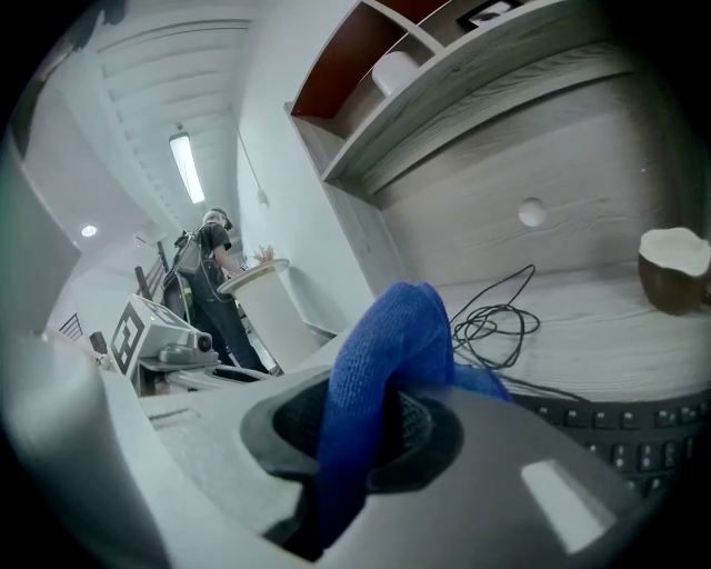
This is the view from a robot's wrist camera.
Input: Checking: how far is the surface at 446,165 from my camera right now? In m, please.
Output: 0.260 m
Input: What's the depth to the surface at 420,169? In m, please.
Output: 0.298 m
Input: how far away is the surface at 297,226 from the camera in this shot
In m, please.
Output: 0.977 m
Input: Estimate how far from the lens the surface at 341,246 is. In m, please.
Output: 0.743 m
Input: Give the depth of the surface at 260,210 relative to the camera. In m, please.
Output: 1.399 m
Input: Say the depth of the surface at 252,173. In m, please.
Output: 1.204 m
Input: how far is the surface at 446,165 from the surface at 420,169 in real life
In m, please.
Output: 0.055 m
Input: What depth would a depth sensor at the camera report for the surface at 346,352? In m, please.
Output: 0.083 m
